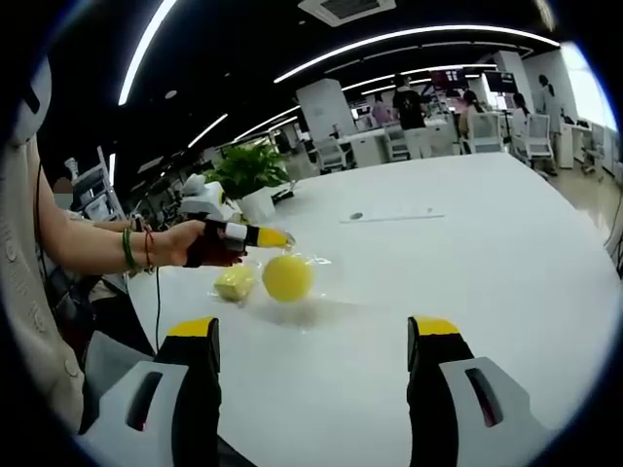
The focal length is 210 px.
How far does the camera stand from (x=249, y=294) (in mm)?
432

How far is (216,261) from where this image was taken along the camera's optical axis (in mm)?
318

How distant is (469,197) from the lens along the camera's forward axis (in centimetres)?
44.9

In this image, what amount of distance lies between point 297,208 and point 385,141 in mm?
2664

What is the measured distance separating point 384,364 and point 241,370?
8.38 inches

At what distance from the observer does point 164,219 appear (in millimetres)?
4659

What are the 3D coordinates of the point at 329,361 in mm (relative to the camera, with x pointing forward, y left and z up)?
(236, -22, -177)

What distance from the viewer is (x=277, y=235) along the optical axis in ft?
1.050

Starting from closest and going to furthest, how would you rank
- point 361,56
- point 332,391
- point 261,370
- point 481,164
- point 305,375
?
point 332,391, point 305,375, point 261,370, point 481,164, point 361,56

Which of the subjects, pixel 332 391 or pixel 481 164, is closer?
pixel 332 391

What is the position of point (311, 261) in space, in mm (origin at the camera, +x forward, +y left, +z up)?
(471, 3, -72)

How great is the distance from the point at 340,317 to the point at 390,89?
20.200 ft

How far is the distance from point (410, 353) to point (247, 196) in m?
0.788

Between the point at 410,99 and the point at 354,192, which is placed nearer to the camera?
the point at 354,192

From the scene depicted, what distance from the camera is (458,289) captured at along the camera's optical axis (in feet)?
0.822

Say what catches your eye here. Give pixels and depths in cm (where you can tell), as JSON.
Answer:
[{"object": "white power strip", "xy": [389, 216], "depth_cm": 52.4}, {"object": "white table", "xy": [507, 272]}, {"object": "potted plant", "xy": [248, 170], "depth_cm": 75.3}]

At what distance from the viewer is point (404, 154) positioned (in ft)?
8.865

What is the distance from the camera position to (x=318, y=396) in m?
0.192
